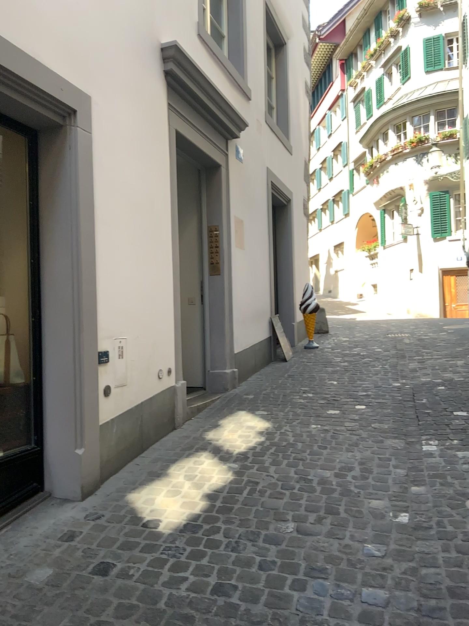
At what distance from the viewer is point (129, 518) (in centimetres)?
259

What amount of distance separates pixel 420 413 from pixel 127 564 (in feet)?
8.89

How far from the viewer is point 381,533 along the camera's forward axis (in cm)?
238

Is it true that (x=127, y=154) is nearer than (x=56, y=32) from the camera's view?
No

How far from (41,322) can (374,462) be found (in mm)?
2128

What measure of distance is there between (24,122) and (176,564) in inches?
98.1

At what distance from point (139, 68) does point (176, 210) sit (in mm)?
1107

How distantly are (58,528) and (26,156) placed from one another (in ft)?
6.98

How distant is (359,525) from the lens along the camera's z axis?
244cm

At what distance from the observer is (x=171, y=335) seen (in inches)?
163

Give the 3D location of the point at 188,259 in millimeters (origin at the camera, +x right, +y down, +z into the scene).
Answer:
(-448, -490, 4930)

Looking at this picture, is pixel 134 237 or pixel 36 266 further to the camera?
pixel 134 237

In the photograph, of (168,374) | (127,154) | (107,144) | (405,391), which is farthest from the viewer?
(405,391)

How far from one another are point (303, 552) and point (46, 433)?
5.07 feet

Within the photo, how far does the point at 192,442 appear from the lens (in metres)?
3.63

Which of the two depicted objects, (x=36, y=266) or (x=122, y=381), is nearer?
(x=36, y=266)

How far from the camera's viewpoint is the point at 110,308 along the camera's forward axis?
321cm

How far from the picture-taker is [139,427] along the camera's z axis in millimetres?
3541

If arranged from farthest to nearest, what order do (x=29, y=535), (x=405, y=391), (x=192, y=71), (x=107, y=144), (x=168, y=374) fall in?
(x=405, y=391) → (x=192, y=71) → (x=168, y=374) → (x=107, y=144) → (x=29, y=535)

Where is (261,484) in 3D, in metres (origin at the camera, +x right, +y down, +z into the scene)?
(0.15, 0.97, 2.93)

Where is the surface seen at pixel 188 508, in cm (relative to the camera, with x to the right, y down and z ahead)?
(-24, 101, 267)

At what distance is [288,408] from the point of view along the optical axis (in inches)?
175

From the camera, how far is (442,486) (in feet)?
9.20
